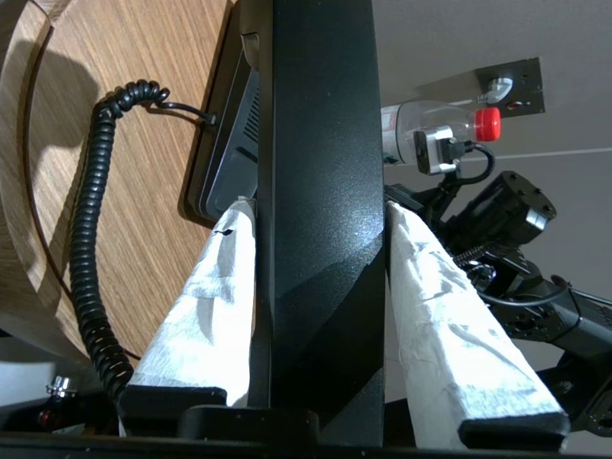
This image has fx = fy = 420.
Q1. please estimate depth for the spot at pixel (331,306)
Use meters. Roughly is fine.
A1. Looks like 0.10 meters.

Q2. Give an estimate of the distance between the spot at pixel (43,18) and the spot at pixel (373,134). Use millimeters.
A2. ~248 millimeters

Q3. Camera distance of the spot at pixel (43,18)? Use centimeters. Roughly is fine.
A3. The camera is 25 centimeters from the spot at pixel (43,18).

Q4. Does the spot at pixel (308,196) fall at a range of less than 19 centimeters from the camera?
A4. yes

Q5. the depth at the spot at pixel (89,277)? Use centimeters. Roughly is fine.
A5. Roughly 26 centimeters.

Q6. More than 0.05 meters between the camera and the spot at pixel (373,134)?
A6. yes

